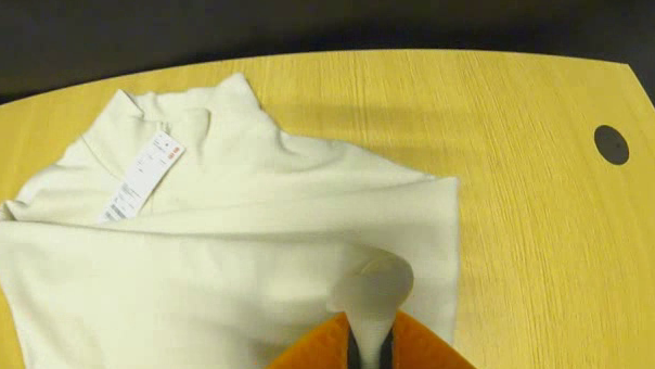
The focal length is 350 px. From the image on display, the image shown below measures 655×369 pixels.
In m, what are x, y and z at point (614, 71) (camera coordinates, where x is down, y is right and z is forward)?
(-0.183, 0.402, 0.343)

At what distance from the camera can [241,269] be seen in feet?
0.794

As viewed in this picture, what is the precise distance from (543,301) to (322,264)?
0.204 meters

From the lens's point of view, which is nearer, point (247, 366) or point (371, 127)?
point (247, 366)

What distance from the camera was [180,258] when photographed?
248 mm

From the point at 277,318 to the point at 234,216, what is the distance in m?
0.094

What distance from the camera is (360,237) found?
257mm

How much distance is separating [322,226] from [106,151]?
22.9 cm

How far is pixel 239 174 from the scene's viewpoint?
28.4cm

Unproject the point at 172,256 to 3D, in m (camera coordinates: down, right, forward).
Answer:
(0.064, -0.123, 0.249)

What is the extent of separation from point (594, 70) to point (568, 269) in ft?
1.031

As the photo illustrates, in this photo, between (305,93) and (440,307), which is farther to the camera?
(305,93)

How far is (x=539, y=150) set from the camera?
30.4 cm

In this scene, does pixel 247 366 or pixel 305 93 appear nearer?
pixel 247 366

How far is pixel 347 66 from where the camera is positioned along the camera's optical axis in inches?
13.68

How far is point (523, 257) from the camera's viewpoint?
0.269 metres

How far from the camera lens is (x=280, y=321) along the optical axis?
23.0cm
